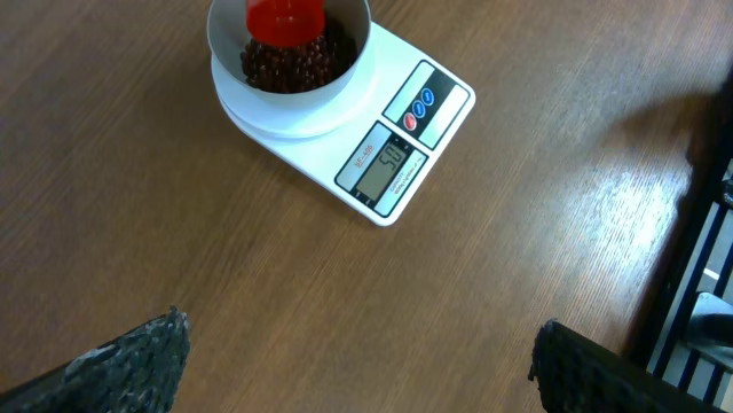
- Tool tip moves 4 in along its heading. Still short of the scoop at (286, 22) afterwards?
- Yep
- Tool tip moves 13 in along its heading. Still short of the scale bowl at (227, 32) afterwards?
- Nope
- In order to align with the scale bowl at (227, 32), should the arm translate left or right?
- Left
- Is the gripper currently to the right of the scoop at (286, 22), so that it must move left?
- Yep
